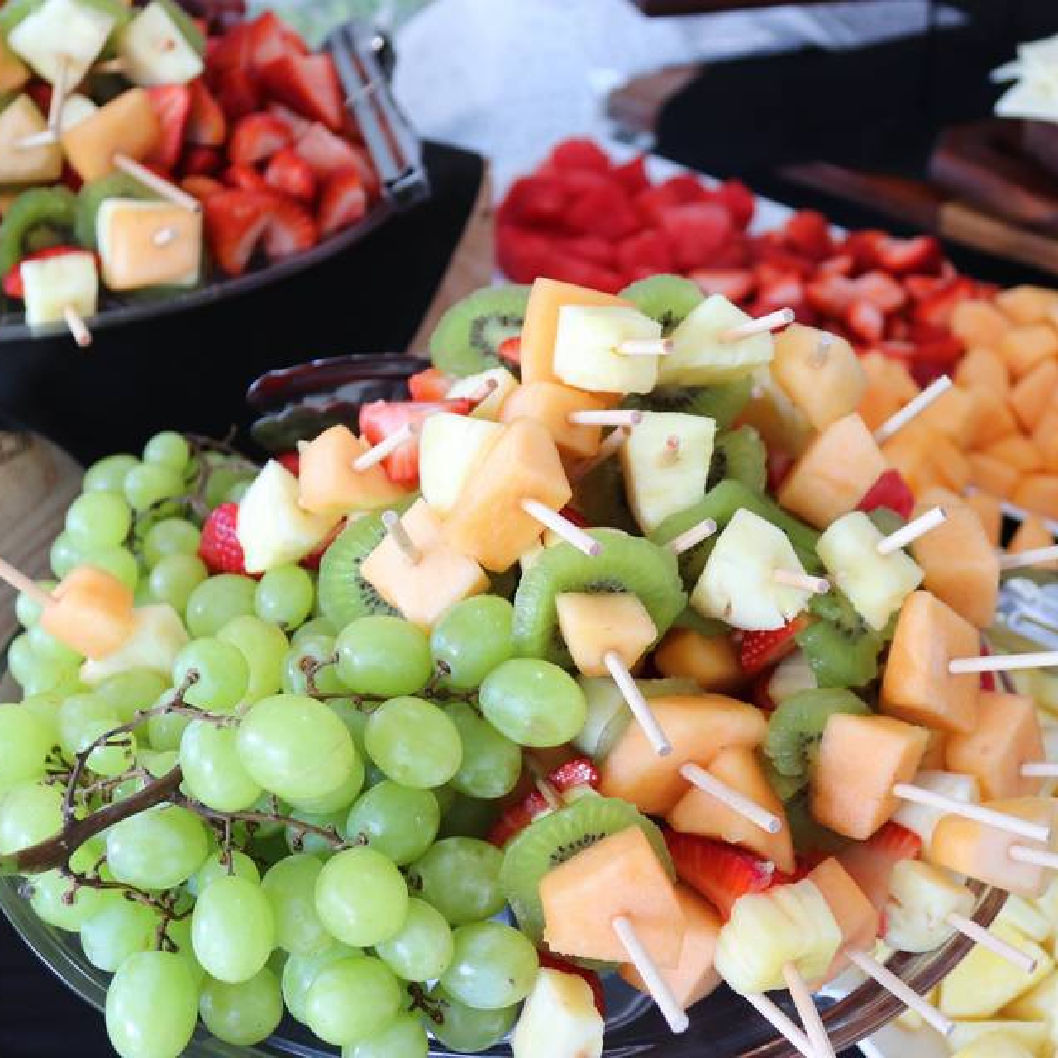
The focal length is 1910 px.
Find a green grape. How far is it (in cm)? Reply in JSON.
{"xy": [295, 748], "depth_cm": 40.2}
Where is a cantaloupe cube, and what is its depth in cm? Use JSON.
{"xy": [612, 898], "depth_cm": 40.8}
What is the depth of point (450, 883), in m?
0.43
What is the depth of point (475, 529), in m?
0.45
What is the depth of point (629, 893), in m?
0.41
